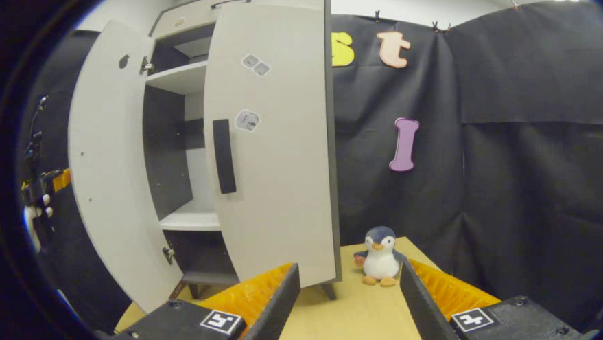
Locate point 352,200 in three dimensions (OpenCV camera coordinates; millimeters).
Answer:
(243, 170, 1032)

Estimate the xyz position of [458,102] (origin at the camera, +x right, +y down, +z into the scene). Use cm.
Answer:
(81.3, -43.2, 89.9)

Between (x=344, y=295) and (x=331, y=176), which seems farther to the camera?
(x=344, y=295)

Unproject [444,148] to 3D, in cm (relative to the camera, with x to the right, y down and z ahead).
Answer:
(72.5, -13.4, 95.4)

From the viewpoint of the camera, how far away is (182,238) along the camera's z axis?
0.622 m

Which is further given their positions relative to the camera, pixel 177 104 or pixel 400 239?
pixel 400 239

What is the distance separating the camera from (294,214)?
49.3cm

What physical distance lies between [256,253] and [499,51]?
1.328 metres

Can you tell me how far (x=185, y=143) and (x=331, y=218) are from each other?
59.4 centimetres

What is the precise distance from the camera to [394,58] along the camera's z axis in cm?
94.8

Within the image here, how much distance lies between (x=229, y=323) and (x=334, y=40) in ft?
3.954

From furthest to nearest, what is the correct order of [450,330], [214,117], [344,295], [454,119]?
[454,119] → [344,295] → [214,117] → [450,330]

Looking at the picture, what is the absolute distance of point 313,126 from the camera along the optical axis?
46.5 cm

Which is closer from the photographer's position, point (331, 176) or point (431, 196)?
point (331, 176)

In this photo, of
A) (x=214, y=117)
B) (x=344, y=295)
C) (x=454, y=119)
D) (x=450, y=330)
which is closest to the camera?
(x=450, y=330)

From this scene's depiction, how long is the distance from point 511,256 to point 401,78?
1.192m

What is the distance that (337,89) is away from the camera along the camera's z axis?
981 mm

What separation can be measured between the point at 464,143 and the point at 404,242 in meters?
0.686

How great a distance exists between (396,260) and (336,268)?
0.871 ft

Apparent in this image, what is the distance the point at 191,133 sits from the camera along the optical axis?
2.369 ft

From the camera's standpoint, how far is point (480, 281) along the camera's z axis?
0.758m

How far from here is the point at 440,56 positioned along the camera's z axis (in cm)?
88.8

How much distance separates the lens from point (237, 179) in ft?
1.460
